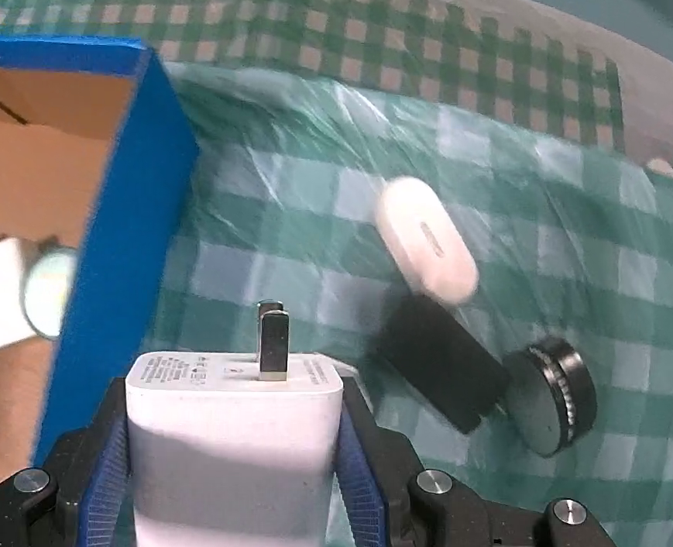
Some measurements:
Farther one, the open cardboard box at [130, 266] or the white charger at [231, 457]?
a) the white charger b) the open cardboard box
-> b)
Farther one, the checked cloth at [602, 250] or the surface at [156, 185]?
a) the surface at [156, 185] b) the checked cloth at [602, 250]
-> b)
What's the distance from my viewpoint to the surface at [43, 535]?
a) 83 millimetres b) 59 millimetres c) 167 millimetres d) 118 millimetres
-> b)
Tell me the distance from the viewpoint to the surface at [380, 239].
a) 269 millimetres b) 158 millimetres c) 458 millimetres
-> a)
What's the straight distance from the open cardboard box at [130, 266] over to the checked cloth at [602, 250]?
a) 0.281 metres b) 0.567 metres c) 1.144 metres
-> a)
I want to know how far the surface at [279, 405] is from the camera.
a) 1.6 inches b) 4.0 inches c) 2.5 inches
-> b)
